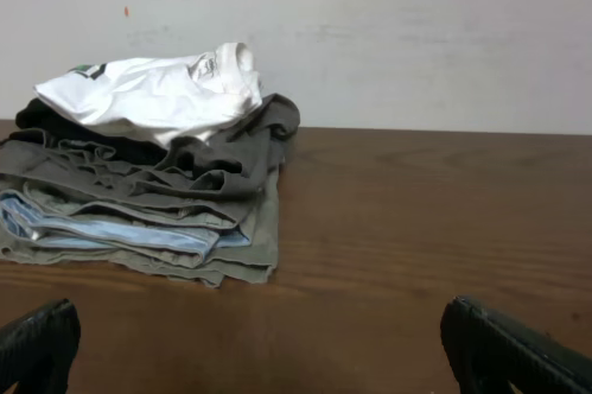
Prompt: How far must the arm move sideways so the gripper is aligned with the white cloth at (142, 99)? No need to be exact.
Response: Left 12 cm.

Prompt: Compute the depth of the white cloth in camera coordinates. No need to be exact.
Response: About 37 cm.

